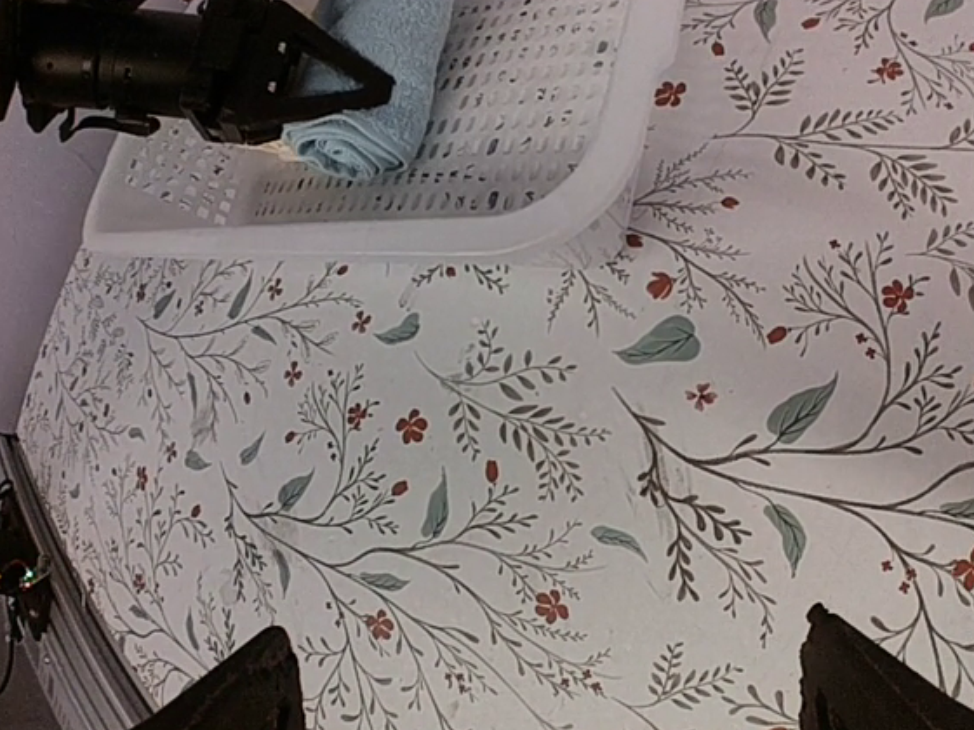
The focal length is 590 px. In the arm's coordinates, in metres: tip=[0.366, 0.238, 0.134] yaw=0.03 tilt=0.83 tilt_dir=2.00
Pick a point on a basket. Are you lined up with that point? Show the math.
Basket: at (562, 40)
Spot straight below the gripper: (685, 592)
Gap right in the image ≈ -0.036 m
Gap up in the image ≈ 0.279 m
Image right, in the arm's axes = (cos(yaw), sin(yaw)) = (cos(0.03), sin(0.03)) = (1.000, 0.030)
Image up, in the arm's axes = (-sin(yaw), cos(yaw)) = (-0.030, 1.000)
Move = gap right × image right + gap up × image up = -0.036 × (1.000, 0.030) + 0.279 × (-0.030, 1.000) = (-0.044, 0.278) m
New position = tip + move = (0.366, 0.238) + (-0.044, 0.278) = (0.322, 0.516) m
Length of the move = √((-0.044)² + 0.278²) = 0.281 m
Lined up (within 0.02 m)? 0.281 ≥ 0.02, so no
